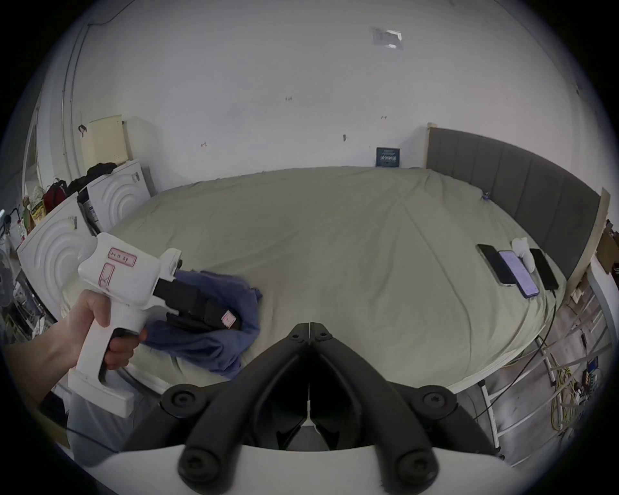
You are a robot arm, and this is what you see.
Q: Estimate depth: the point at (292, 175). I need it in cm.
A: Somewhere near 93.3 centimeters.
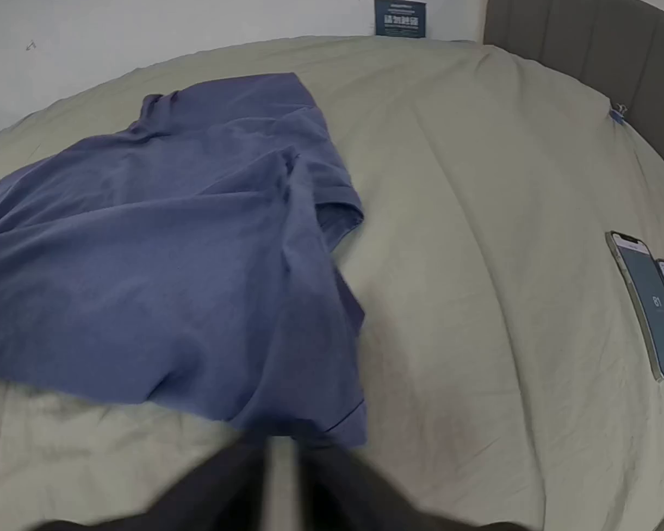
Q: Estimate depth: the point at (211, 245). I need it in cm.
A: Somewhere near 19.0 centimeters.
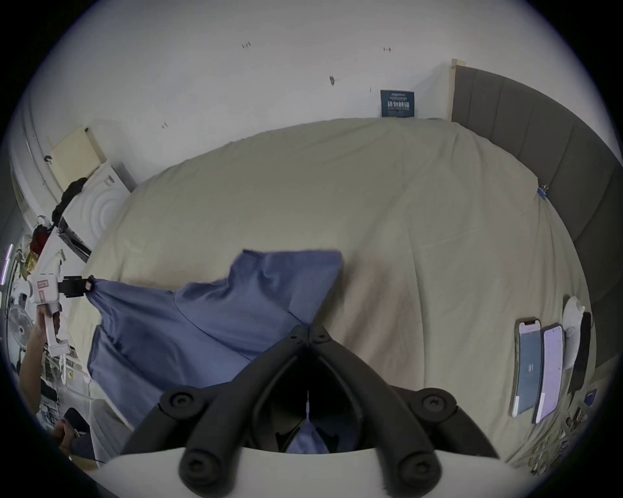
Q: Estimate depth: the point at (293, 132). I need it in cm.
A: Somewhere near 65.3 centimeters.
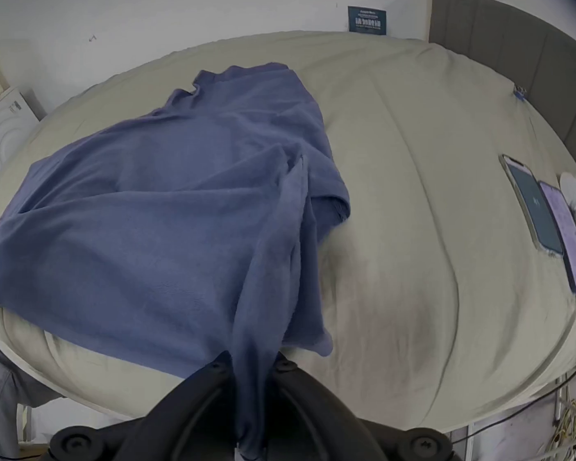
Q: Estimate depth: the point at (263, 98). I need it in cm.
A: Somewhere near 27.7 centimeters.
